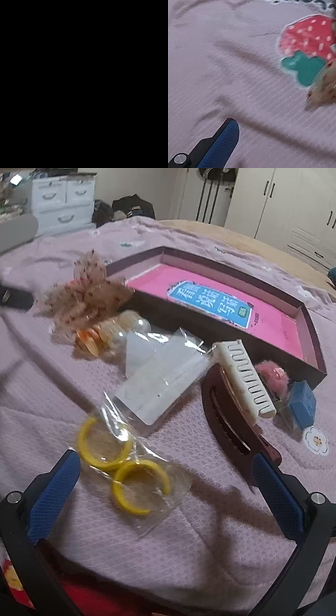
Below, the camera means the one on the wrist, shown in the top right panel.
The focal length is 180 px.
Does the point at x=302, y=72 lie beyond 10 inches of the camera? no
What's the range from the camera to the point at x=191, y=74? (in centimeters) 21.1
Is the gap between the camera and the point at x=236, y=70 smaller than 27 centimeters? yes
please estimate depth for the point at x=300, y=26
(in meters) 0.216
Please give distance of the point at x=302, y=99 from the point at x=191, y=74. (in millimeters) 130
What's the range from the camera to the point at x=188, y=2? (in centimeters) 28.9
